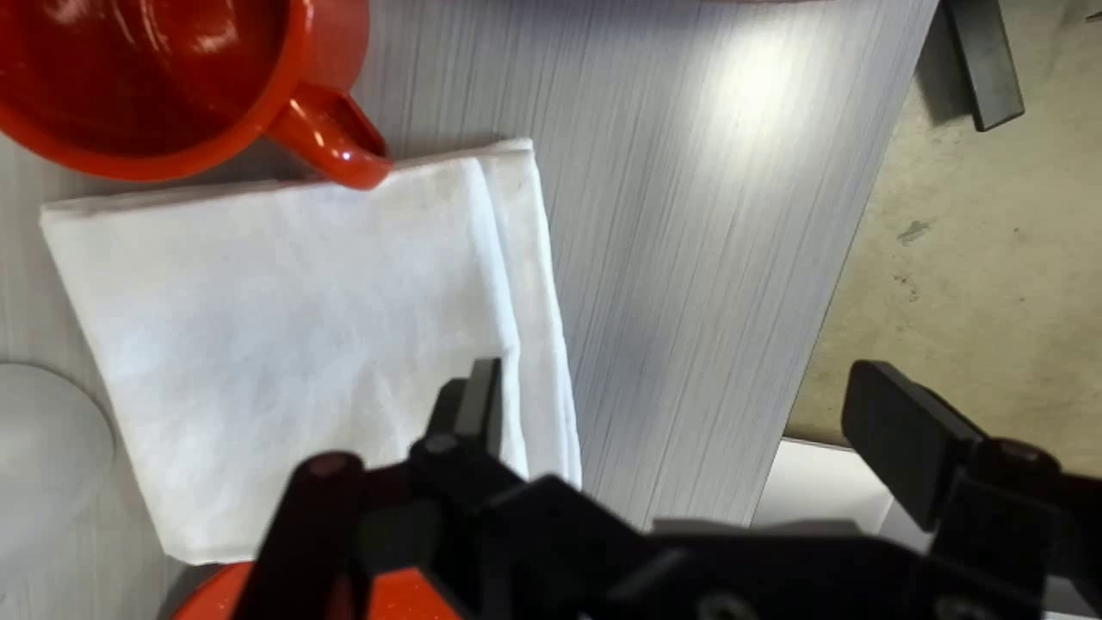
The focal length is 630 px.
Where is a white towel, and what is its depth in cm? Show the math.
Position in the image: (288, 304)
Edges: (107, 387), (561, 320)
Size in pixels = √((561 − 107)² + (387 − 320)²) = 459 px
Physical size ≈ 16.6 cm
Distance = focal length × physical size / size in pixels = 630 × 16.6 / 459 = 22.8 cm
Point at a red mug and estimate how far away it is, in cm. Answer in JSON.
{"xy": [147, 83], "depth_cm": 20.0}
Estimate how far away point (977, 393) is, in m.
1.315
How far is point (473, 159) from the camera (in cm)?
20.4
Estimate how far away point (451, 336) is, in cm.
22.6
